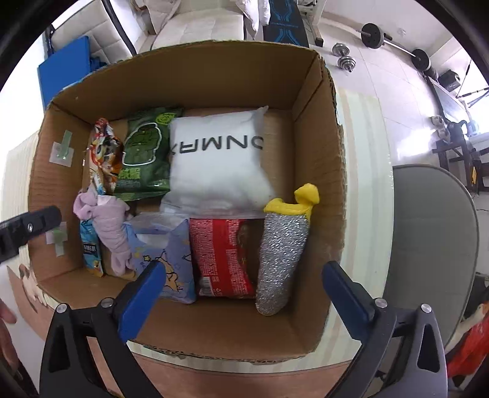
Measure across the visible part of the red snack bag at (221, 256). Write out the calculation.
Actual span ≈ 5.0 cm
Opposite edges: (195, 260), (244, 254)
Span in pixels = sqrt((244 - 195)^2 + (260 - 254)^2) = 49 px
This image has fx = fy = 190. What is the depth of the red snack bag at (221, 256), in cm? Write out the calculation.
Depth = focal length * actual span / span in pixels = 190 * 5.0 / 49 = 19.4 cm
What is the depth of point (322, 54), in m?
0.945
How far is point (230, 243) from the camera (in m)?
0.180
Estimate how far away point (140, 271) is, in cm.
18.4
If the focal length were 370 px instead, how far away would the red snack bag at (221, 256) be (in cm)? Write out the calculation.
Depth = focal length * actual span / span in pixels = 370 * 5.0 / 49 = 37.8 cm
